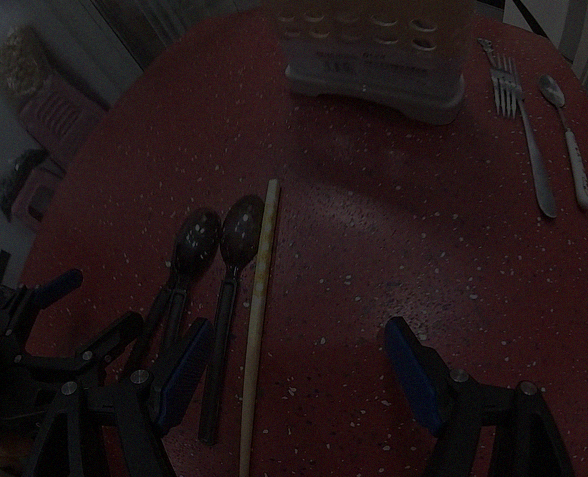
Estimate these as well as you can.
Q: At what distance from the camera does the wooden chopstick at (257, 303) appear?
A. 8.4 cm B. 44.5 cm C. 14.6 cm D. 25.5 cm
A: C.
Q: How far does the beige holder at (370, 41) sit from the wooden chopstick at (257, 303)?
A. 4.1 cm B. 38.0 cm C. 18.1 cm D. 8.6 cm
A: C.
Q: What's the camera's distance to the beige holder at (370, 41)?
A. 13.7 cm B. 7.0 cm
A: A.
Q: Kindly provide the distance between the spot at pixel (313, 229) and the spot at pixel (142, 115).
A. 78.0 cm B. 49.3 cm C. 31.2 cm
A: C.
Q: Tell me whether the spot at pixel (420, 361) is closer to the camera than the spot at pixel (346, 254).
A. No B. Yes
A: B.
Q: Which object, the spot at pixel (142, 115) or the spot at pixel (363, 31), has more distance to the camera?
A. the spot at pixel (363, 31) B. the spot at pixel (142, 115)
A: B.
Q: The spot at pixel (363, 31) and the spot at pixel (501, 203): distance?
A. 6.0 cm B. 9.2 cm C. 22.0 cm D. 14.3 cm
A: D.
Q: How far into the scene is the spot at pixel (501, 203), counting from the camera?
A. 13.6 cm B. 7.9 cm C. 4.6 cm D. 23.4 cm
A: A.
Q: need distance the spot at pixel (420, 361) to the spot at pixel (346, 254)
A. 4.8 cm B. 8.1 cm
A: B.
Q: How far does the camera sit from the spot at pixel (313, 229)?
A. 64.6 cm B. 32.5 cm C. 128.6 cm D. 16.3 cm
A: D.
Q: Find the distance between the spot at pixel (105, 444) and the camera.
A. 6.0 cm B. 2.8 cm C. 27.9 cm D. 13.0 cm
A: D.
